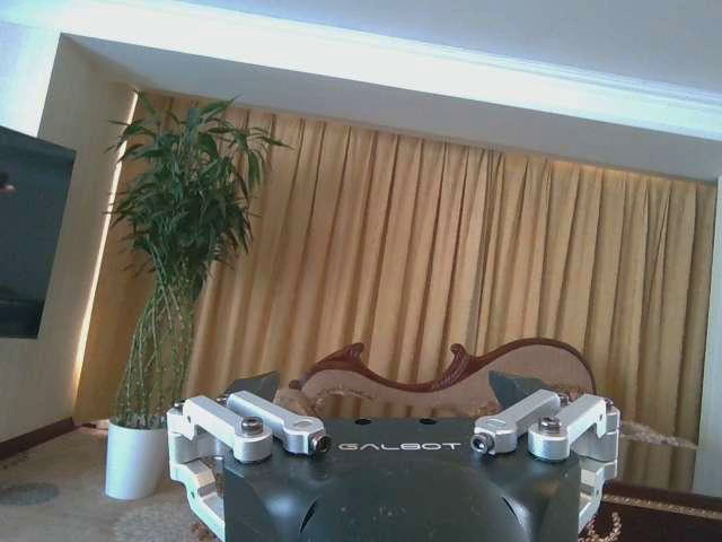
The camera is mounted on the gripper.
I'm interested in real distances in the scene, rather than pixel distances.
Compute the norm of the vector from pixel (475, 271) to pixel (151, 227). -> About 1.99 meters.
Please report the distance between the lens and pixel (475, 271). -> About 3.00 meters.
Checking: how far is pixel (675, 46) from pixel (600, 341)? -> About 1.82 meters.
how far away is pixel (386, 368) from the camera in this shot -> About 2.92 meters.
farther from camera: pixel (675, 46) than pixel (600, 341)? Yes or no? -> No.
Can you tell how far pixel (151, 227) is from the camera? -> About 2.21 meters.
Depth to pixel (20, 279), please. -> About 2.03 meters.
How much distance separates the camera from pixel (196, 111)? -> About 2.33 meters.
